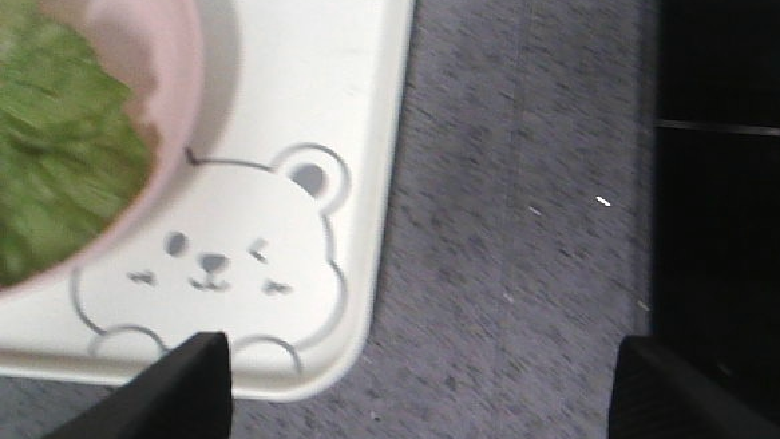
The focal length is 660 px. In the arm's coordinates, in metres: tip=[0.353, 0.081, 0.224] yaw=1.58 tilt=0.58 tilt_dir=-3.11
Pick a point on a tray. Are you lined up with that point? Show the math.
Tray: pixel (257, 250)
Spot straight below the gripper: (424, 370)
Error right in the image ~ -0.073 m
Error up in the image ~ 0.049 m
Image right, in the arm's axes = (cos(yaw), sin(yaw)) = (cos(1.58), sin(1.58)) = (-0.009, 1.000)
Image up, in the arm's axes = (-sin(yaw), cos(yaw)) = (-1.000, -0.009)
Move = error right * image right + error up * image up = -0.073 * (-0.009, 1.000) + 0.049 * (-1.000, -0.009) = (-0.048, -0.073) m
Goal = tip + move = (0.353, 0.081) + (-0.048, -0.073) = (0.305, 0.008) m
Distance to move = sqrt((-0.048)**2 + (-0.073)**2) = 0.087 m
Lined up (within 0.02 m)? 0.087 >= 0.02, so no
